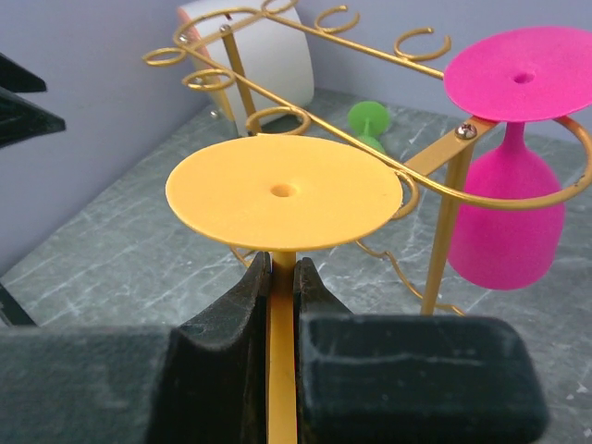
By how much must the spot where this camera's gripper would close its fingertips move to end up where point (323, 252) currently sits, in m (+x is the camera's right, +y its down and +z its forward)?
(0.033, 0.032, 0.396)

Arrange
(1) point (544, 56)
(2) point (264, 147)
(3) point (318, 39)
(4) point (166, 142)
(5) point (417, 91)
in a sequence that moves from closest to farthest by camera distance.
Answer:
(2) point (264, 147)
(1) point (544, 56)
(5) point (417, 91)
(3) point (318, 39)
(4) point (166, 142)

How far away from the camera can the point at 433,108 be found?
69.8 centimetres

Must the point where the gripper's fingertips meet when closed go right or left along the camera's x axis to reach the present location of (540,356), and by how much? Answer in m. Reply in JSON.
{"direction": "right", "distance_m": 0.025}

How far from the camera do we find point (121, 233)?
659 mm

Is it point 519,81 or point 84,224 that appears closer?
point 519,81

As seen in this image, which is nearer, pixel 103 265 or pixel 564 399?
pixel 564 399

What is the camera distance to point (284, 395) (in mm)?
112

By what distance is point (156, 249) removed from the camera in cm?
61.6

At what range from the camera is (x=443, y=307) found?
1.423 feet

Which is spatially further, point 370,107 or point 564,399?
point 370,107

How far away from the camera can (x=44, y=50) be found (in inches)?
24.35

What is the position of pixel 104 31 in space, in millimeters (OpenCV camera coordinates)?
(-375, -355, 680)

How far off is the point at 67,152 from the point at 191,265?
0.367 metres

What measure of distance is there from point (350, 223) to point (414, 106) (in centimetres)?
68.9

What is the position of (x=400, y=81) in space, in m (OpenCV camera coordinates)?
(0.187, -0.265, 0.698)

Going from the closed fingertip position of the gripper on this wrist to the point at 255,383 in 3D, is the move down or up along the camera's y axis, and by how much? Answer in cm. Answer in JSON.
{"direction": "down", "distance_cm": 1.8}

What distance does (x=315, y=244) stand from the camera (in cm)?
9.6

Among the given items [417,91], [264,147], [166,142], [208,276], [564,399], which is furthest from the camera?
[166,142]

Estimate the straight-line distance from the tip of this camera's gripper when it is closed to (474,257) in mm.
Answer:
179

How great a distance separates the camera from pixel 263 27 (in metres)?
0.585

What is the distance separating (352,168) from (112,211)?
0.695 meters

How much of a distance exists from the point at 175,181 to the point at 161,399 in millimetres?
93

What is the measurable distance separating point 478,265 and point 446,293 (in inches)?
8.26

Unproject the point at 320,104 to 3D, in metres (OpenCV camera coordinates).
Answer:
(0.038, -0.251, 0.791)

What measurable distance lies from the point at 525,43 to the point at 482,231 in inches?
4.71

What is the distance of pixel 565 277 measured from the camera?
0.448 m
